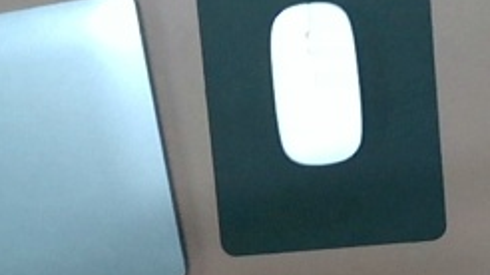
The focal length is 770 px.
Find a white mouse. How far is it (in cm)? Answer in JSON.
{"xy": [313, 40], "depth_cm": 54.0}
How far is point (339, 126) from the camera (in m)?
0.55
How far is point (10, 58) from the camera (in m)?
0.54
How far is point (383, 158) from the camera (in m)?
0.55
